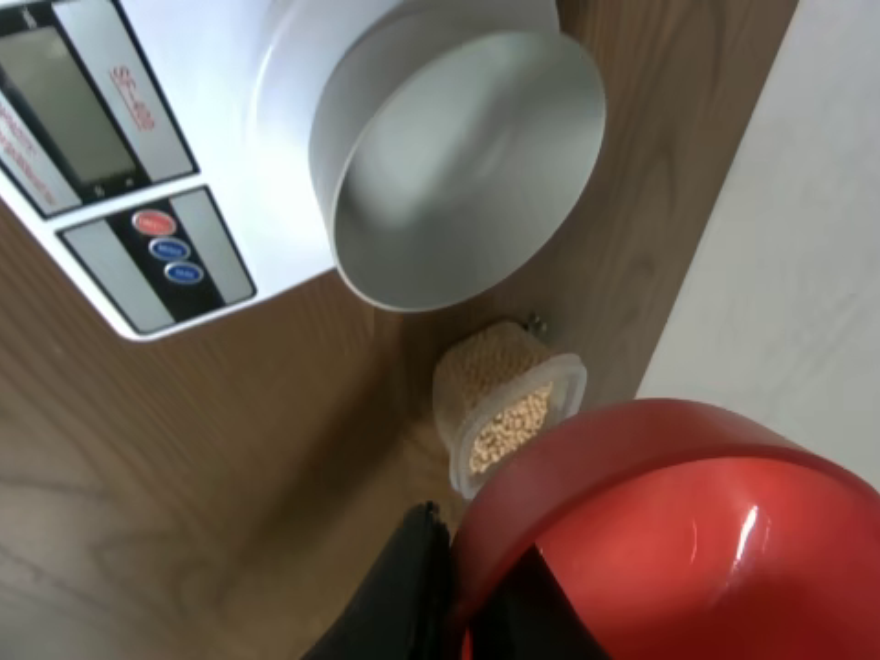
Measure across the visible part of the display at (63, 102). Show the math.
Physical size ≈ 1.9 cm
Endpoints: (39, 118), (89, 87)
Size in pixels = √((89 - 39)² + (118 - 87)²) = 59 px
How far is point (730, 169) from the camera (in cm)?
51.7
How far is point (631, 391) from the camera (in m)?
0.816
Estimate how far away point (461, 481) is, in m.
0.472
